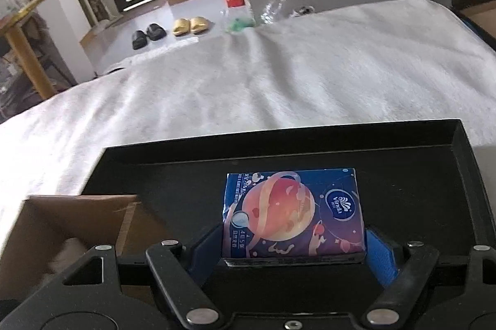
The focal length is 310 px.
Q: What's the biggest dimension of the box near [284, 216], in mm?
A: 57
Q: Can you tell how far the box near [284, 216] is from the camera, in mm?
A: 122
